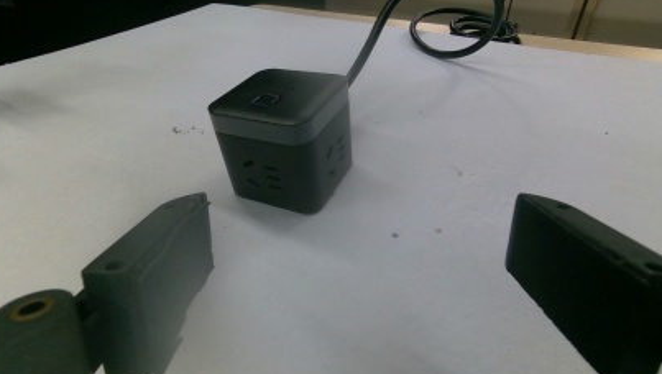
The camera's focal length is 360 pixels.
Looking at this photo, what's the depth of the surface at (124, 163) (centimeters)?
That's 25.2 cm.
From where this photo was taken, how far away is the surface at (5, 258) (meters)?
Depth: 0.190 m.
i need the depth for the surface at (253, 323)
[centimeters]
About 15.0 cm.
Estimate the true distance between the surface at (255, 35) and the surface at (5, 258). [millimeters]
Around 366 mm.
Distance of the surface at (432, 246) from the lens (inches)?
6.8 in.
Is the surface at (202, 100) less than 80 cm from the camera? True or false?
True
